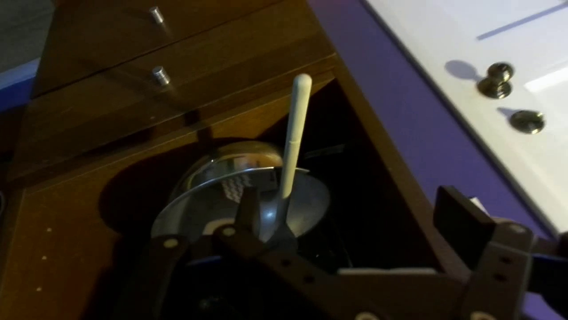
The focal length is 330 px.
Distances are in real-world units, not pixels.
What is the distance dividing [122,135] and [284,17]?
218 millimetres

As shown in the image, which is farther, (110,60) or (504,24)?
(504,24)

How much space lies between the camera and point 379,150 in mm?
269

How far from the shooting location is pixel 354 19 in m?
0.99

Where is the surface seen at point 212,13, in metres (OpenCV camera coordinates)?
(-0.093, -0.188, 0.412)

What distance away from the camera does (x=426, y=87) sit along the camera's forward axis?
0.80 m

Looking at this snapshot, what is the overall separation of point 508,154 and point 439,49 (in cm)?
35.3

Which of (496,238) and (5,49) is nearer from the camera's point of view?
(496,238)

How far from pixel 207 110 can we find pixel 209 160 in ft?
0.18

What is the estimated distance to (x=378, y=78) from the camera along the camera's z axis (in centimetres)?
83.6

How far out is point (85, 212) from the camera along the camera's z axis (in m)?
0.38

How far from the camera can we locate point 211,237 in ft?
0.38

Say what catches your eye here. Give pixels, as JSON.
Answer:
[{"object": "long pale-handled wooden spoon", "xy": [294, 142]}]

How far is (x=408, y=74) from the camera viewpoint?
82.8 cm

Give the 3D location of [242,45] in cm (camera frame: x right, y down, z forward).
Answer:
(-4.9, -13.0, 36.2)

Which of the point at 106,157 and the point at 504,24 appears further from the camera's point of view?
the point at 504,24

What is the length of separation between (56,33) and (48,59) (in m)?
0.06

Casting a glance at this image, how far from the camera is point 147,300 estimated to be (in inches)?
3.27
